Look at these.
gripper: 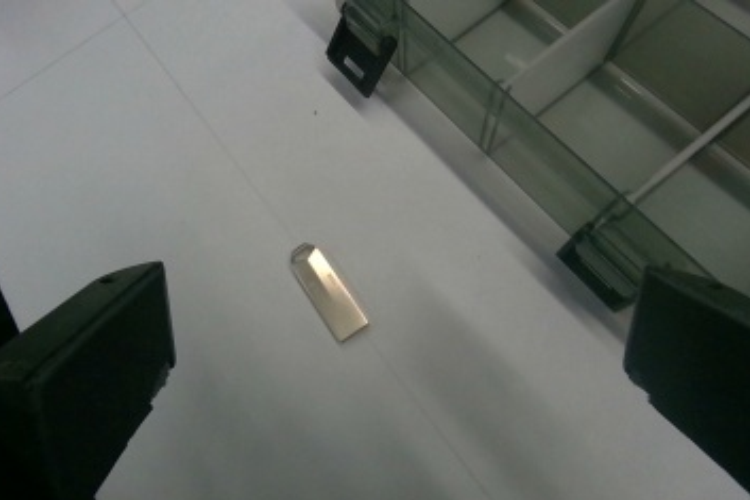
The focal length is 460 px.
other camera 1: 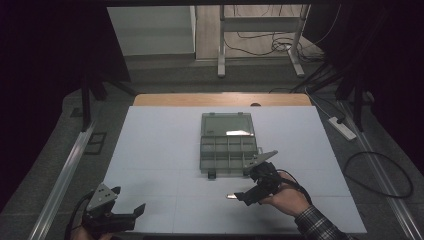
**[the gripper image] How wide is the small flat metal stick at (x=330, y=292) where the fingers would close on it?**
0.013 m.

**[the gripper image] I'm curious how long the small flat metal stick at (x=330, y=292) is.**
0.040 m.

